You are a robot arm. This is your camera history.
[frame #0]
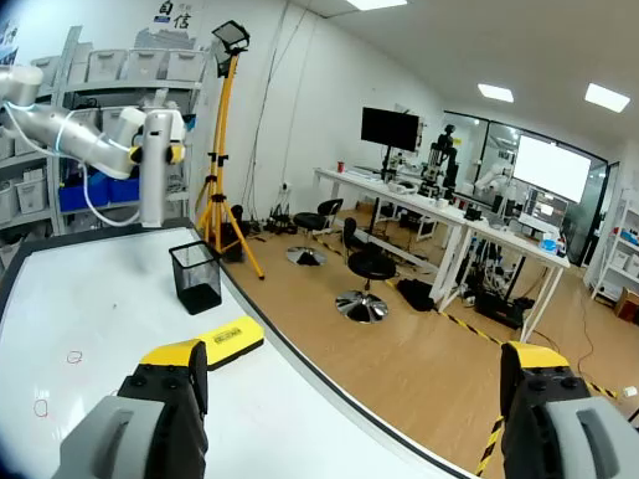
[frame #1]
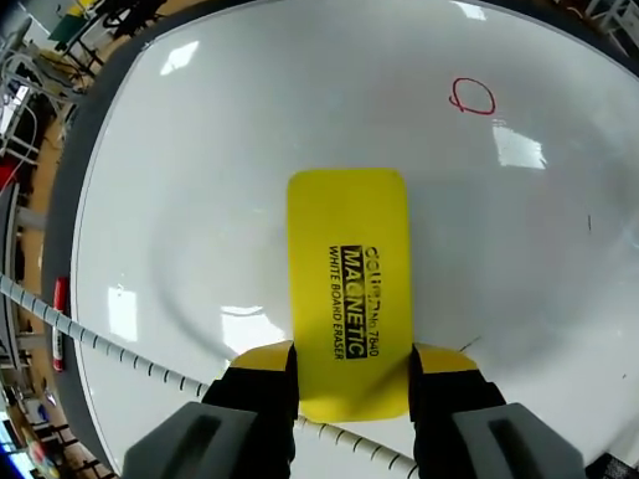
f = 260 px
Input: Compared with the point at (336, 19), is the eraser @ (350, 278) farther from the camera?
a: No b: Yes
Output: a
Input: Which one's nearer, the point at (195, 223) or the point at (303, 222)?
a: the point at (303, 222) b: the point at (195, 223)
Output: a
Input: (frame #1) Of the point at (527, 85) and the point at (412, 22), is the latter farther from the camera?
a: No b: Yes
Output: b
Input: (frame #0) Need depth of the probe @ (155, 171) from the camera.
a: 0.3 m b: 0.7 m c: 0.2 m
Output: a
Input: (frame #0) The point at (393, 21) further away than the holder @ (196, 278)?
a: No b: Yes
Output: b
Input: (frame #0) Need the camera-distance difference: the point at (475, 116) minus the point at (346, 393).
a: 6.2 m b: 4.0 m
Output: b
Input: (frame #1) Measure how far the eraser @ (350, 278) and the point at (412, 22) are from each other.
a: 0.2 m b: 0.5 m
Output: a
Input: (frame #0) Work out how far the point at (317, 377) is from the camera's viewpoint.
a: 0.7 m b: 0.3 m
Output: b
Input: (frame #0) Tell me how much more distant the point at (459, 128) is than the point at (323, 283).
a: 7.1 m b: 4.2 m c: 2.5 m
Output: c
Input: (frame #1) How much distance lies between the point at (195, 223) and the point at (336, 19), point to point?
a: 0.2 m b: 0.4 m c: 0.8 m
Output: a
